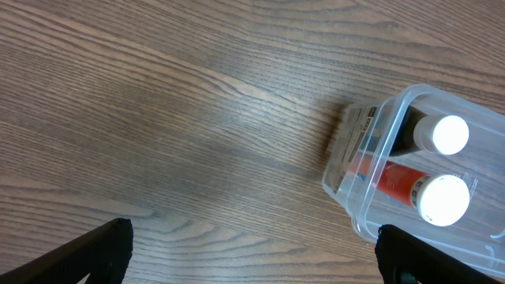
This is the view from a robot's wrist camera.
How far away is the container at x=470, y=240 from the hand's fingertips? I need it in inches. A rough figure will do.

16 inches

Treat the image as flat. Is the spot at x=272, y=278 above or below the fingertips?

below

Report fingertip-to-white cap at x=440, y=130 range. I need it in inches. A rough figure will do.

7 inches

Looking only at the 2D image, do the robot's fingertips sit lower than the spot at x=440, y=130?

yes

